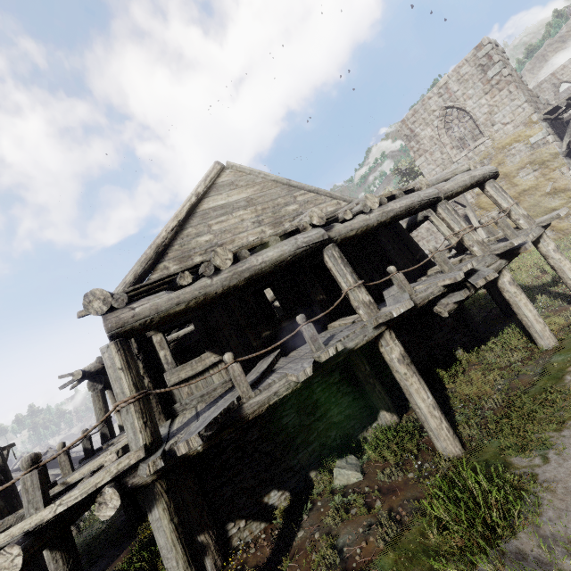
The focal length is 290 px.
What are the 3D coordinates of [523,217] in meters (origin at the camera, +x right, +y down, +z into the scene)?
(7.15, -2.05, 8.59)

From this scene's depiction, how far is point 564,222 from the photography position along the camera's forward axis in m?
15.0

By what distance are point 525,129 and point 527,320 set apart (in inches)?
529

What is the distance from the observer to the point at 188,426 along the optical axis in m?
4.65

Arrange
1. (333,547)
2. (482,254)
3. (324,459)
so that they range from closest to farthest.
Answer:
(333,547) → (324,459) → (482,254)

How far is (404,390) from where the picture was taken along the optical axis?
18.5 ft

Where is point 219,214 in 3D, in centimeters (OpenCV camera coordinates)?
(-196, -212, 853)

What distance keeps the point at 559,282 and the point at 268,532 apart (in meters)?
13.2

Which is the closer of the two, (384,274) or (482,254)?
(482,254)

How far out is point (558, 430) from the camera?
14.6ft

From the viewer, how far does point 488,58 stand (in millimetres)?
15141

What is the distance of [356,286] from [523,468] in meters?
3.73

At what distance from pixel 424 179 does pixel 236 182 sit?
5.61 m

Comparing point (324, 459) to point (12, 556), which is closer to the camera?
point (12, 556)

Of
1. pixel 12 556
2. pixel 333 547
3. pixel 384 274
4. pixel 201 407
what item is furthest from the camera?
pixel 384 274

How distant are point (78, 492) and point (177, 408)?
106 inches

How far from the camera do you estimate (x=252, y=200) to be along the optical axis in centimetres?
897

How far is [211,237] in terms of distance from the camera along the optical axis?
8266 mm

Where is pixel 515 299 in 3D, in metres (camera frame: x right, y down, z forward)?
(5.93, 0.36, 7.37)

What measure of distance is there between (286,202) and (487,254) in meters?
5.85

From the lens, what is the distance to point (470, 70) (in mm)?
15859

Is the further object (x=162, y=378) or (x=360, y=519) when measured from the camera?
(x=162, y=378)

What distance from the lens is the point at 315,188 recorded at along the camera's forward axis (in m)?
9.71
